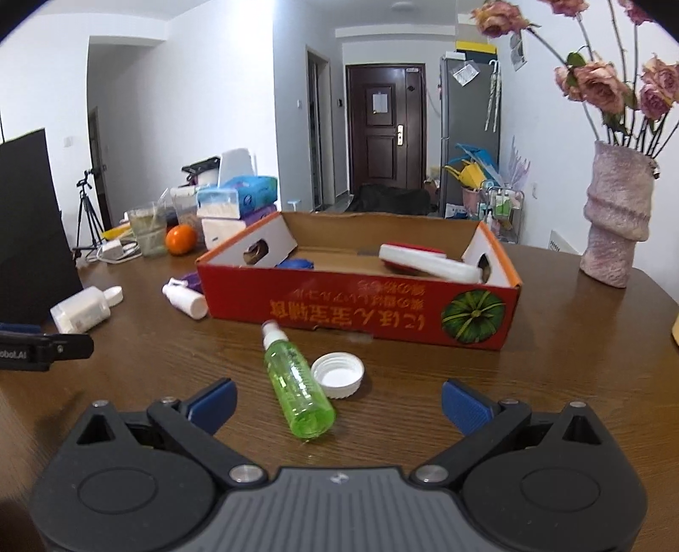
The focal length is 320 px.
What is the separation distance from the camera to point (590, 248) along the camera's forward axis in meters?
0.42

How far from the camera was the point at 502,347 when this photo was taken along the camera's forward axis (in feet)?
0.94

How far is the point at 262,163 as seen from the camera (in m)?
2.67

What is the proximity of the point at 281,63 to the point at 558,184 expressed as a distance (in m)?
2.60

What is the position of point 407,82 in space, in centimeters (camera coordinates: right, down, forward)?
(96.6, -326.3, 368.2)

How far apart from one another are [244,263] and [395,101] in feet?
15.34

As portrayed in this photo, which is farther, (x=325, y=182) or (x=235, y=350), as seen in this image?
(x=325, y=182)

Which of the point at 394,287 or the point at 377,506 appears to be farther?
the point at 394,287

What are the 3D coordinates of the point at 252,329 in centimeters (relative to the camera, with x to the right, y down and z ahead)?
(-9.6, 2.5, 33.2)

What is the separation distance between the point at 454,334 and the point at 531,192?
1795mm

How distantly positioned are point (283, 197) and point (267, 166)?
1.157 ft

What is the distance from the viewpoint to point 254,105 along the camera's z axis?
238.5 centimetres

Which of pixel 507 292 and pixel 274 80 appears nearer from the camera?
pixel 507 292

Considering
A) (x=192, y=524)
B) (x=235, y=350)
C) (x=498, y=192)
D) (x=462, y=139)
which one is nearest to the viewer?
(x=192, y=524)

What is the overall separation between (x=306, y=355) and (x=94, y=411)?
23.0 cm

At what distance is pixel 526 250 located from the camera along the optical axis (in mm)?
534

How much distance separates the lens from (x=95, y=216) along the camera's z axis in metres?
1.98

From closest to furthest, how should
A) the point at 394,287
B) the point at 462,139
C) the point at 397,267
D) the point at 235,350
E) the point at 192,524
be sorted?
1. the point at 192,524
2. the point at 394,287
3. the point at 235,350
4. the point at 397,267
5. the point at 462,139

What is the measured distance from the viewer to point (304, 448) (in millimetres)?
203

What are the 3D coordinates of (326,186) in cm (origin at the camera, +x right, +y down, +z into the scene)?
(-18.9, -158.7, 395.8)

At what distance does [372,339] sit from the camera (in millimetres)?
310

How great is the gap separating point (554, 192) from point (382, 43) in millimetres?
3953

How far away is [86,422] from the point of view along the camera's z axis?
2.42 inches
